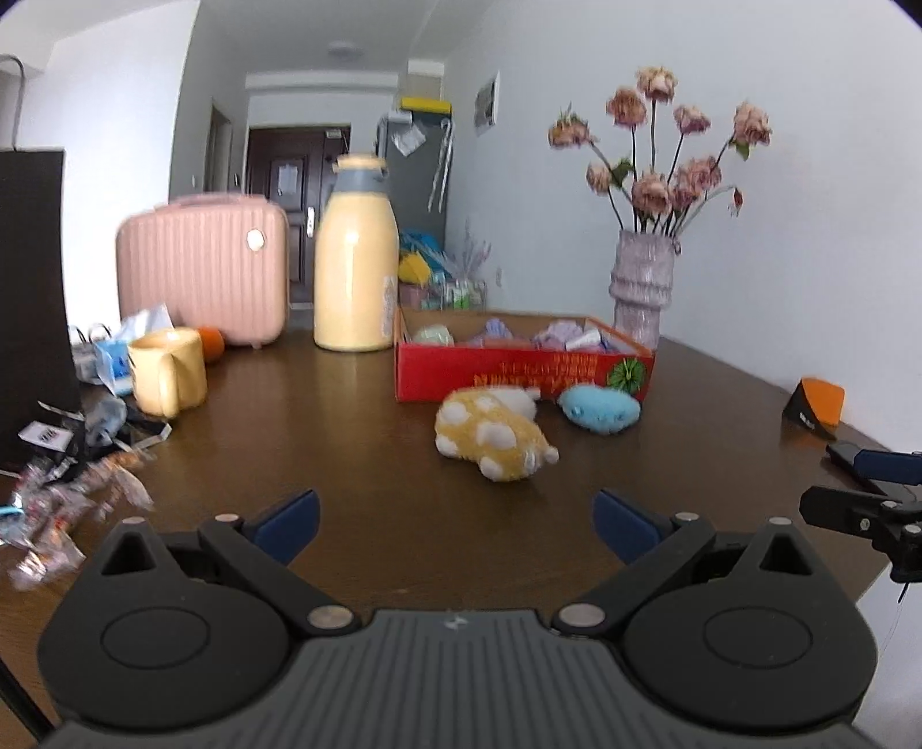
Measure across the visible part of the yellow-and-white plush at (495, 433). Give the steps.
Physical size ≈ 9.4 cm
Endpoints: (436, 436), (542, 432)
Size in pixels = √((542 − 436)² + (436 − 432)²) = 106 px
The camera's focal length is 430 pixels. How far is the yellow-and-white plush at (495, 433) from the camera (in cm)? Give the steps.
Distance from the camera = focal length × physical size / size in pixels = 430 × 9.4 / 106 = 38.1 cm
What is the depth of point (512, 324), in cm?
71.7
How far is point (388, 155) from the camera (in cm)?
289.8
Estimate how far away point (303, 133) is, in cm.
403.6
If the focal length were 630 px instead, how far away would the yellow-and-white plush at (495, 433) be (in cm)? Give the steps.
Distance from the camera = focal length × physical size / size in pixels = 630 × 9.4 / 106 = 55.9 cm
